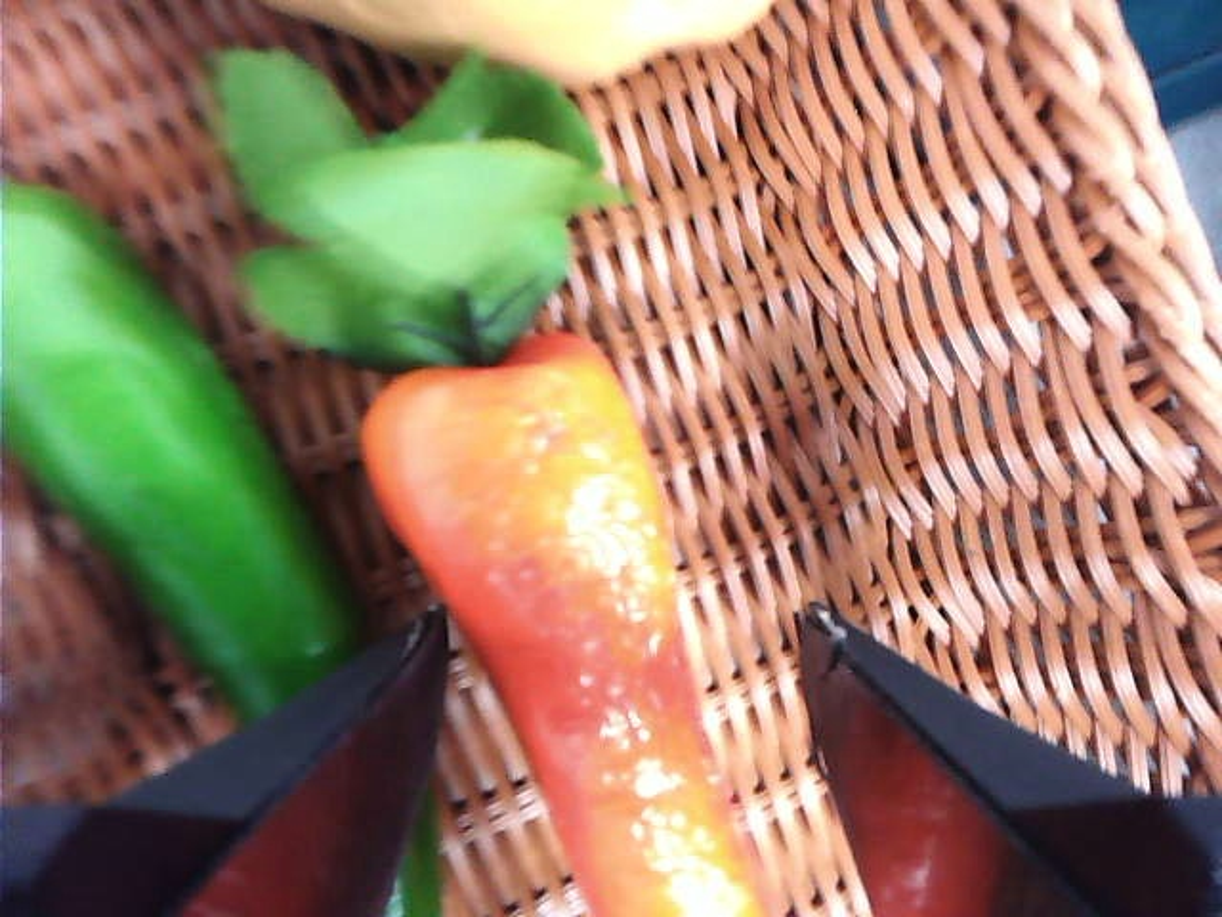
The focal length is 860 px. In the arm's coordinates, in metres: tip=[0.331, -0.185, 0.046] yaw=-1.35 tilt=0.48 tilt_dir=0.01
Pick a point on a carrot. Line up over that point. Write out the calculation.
Carrot: pixel (562, 591)
Where the gripper would land: (624, 634)
Offset right in the image ≈ -0.011 m
Offset up in the image ≈ 0.008 m
Image right, in the arm's axes = (cos(yaw), sin(yaw)) = (cos(-1.35), sin(-1.35)) = (0.219, -0.976)
Image up, in the arm's axes = (-sin(yaw), cos(yaw)) = (0.976, 0.219)
Move = offset right · image right + offset up · image up = -0.011 · (0.219, -0.976) + 0.008 · (0.976, 0.219) = (0.005, 0.012) m
New position = tip + move = (0.331, -0.185) + (0.005, 0.012) = (0.336, -0.173) m
Distance to move = √(0.005² + 0.012²) = 0.013 m
Lined up to begin with (within 0.02 m)? 0.013 < 0.02, so yes
